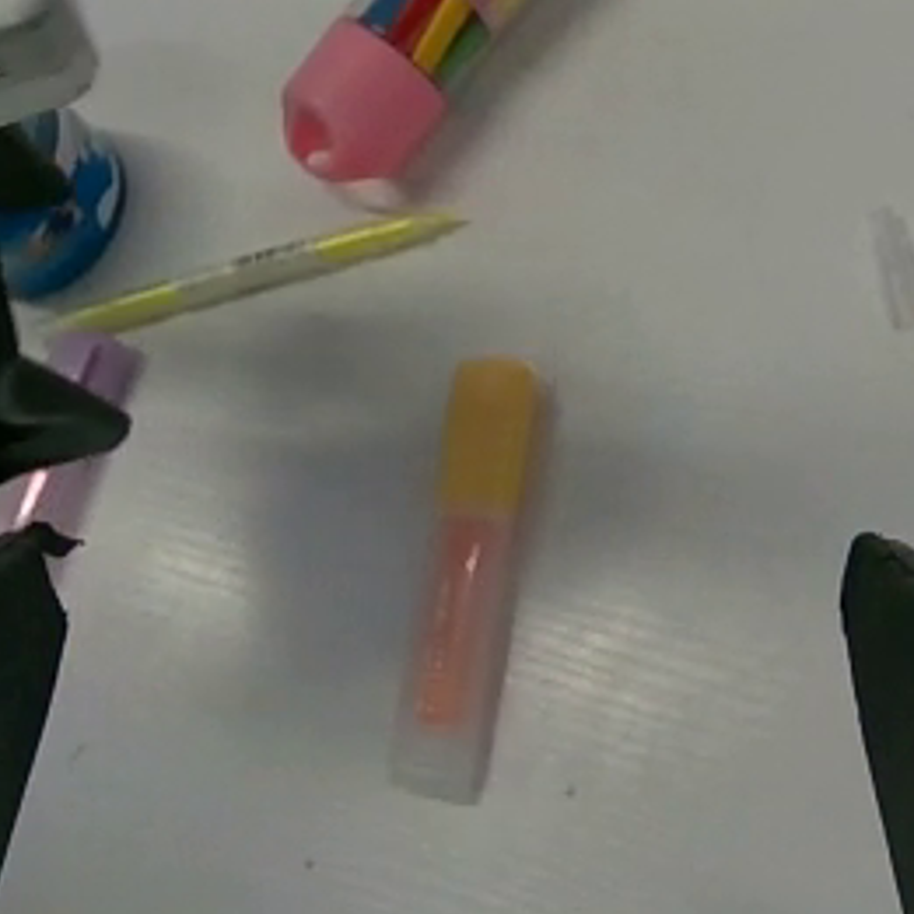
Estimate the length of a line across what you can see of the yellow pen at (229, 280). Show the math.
True size ≈ 13.5 cm
Endpoints: (55, 330), (452, 217)
Size in pixels = √((452 - 55)² + (330 - 217)²) = 413 px
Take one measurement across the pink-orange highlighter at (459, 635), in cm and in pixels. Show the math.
True size ≈ 11.8 cm
Endpoints: (434, 795), (505, 360)
Size in pixels = √((505 - 434)² + (795 - 360)²) = 441 px
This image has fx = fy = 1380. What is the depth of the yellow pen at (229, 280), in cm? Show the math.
Depth = focal length · true size / size in pixels = 1380 · 13.5 / 413 = 45.1 cm
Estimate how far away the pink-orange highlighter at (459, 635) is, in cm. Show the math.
Depth = focal length · true size / size in pixels = 1380 · 11.8 / 441 = 36.9 cm
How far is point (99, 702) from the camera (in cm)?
40.1
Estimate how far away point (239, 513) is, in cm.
40.8
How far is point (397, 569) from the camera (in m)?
0.388
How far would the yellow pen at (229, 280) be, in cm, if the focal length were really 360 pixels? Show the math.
Depth = focal length · true size / size in pixels = 360 · 13.5 / 413 = 11.8 cm
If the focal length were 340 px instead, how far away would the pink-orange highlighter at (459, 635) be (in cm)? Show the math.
Depth = focal length · true size / size in pixels = 340 · 11.8 / 441 = 9.1 cm
